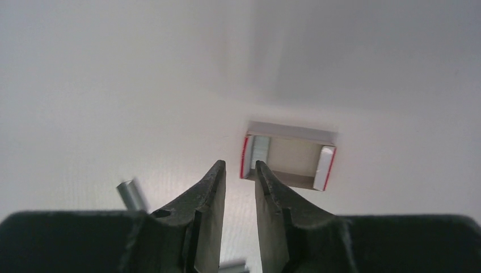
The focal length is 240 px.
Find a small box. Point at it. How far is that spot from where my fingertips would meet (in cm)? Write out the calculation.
Where the fingertips would meet: at (239, 164), depth: about 14.9 cm
Small box: at (296, 149), depth: about 19.1 cm
Forward = object depth - fingertip depth = 19.1 - 14.9 = 4.2 cm
Right of the fingertips: about 4.4 cm
Down from the fingertips: about -0.7 cm
Distance = sqrt(forward^2 + right^2 + down^2) = sqrt(4.2^2 + 4.4^2 + (-0.7)^2) = 6.1 cm
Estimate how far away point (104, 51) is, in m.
0.185
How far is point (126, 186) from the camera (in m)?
0.218
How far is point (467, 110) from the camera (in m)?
0.172
